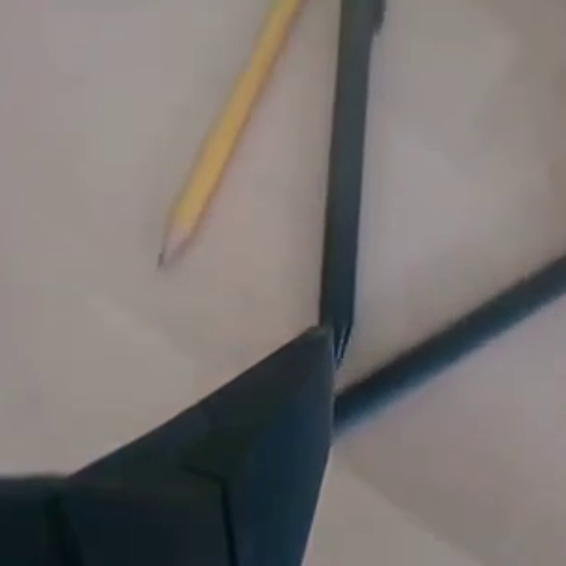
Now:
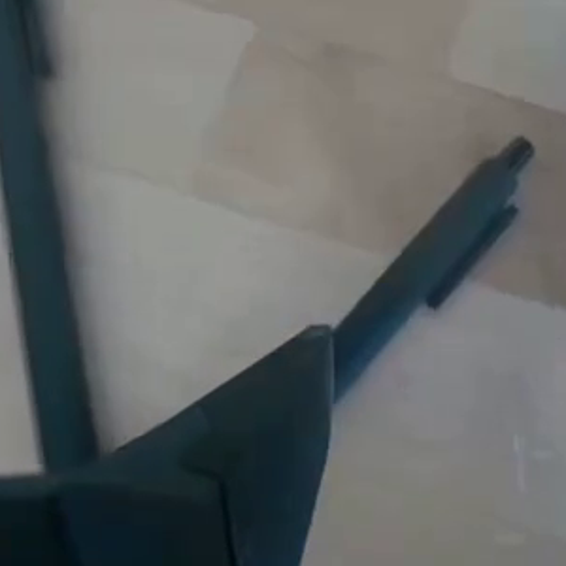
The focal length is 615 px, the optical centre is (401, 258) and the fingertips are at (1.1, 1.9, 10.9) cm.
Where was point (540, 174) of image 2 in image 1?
out of view
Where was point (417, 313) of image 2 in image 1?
out of view
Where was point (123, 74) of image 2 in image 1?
[427, 48]
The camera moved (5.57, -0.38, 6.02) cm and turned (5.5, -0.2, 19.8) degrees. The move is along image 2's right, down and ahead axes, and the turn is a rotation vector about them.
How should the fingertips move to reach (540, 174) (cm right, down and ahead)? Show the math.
Same point in image 1: out of view, so can't triangulate
Depth by eye ≈ 14.4 cm
Right of the camera = (x − centre x) × depth / focal length = (540 − 401) × 14.4 / 615 = 3.3 cm
Down from the camera = (y − centre y) × depth / focal length = (174 − 258) × 14.4 / 615 = -2.0 cm
From the fingertips = (right, down, depth) − fingertips = (3.3, -2.0, 14.4) − (1.1, 1.9, 10.9) = (2.2, -3.9, 3.5) cm
Would closing now pinch that exact spot? no
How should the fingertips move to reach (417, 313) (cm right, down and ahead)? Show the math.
Same point in image 1: out of view, so can't triangulate
Depth by eye ≈ 13.4 cm
Right of the camera = (x − centre x) × depth / focal length = (417 − 401) × 13.4 / 615 = 0.3 cm
Down from the camera = (y − centre y) × depth / focal length = (313 − 258) × 13.4 / 615 = 1.2 cm
From the fingertips = (right, down, depth) − fingertips = (0.3, 1.2, 13.4) − (1.1, 1.9, 10.9) = (-0.8, -0.7, 2.5) cm
Would closing now pinch that exact spot? no
